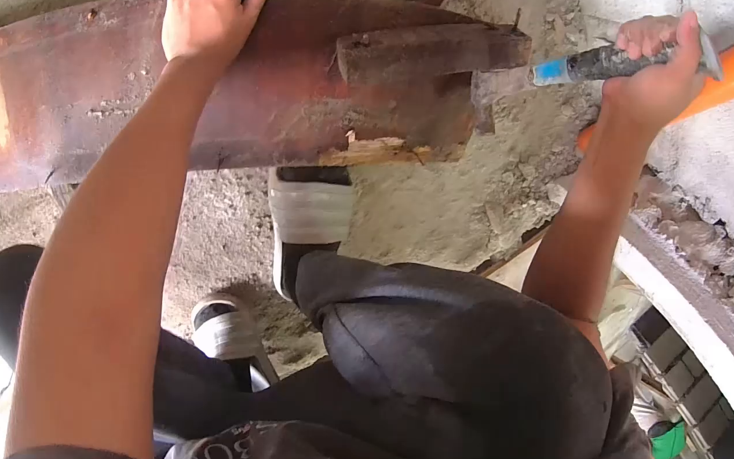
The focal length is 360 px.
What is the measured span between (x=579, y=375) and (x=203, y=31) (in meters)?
0.39

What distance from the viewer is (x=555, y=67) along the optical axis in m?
0.29

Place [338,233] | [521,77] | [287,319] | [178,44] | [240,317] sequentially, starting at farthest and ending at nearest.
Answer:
[287,319]
[240,317]
[338,233]
[521,77]
[178,44]

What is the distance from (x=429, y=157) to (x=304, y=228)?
0.683 ft

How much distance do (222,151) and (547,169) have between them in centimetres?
59.3

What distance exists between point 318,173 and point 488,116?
0.23 meters

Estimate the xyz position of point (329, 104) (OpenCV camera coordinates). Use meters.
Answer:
(-0.043, -0.147, 0.401)

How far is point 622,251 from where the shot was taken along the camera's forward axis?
508 millimetres

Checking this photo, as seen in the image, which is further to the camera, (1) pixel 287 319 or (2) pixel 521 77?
(1) pixel 287 319

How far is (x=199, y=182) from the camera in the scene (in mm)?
466

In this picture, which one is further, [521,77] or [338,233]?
[338,233]

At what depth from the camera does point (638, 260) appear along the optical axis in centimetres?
47.3

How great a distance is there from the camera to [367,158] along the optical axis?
48.4cm

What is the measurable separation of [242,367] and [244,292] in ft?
0.45

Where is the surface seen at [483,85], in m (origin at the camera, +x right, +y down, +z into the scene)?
(0.148, -0.178, 0.403)

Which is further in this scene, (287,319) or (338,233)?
(287,319)

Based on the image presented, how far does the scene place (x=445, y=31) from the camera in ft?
1.11

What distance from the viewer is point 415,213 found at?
62.0cm

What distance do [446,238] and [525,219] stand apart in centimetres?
18.3

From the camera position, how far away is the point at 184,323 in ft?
1.96

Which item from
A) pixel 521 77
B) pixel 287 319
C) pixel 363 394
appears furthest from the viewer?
pixel 287 319

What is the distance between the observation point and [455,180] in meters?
0.60

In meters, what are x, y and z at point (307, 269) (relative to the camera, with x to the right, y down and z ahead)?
(-0.077, 0.051, 0.452)
